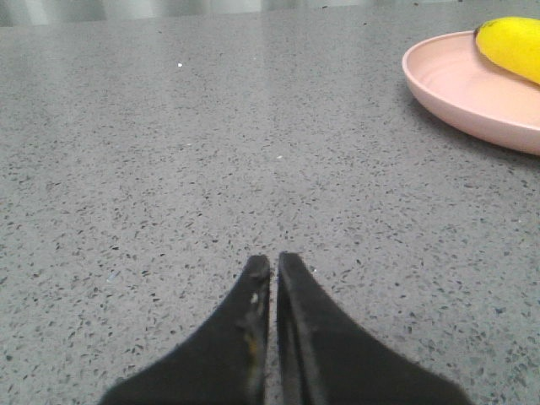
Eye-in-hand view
(1) you're the gripper. is the banana at x=515, y=43 less than 60 centimeters from your fingertips?
Options: Yes | No
Solution: Yes
